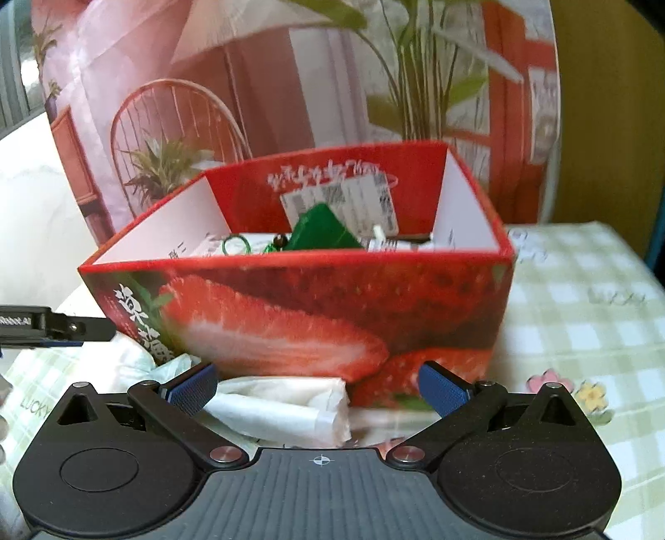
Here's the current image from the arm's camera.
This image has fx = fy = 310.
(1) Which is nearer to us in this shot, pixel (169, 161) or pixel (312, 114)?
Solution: pixel (312, 114)
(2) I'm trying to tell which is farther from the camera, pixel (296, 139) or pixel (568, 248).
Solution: pixel (296, 139)
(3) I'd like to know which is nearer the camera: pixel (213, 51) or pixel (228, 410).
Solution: pixel (228, 410)
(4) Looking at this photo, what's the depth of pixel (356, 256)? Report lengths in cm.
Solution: 13.3 cm
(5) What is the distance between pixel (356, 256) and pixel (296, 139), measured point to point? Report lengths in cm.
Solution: 41.2 cm
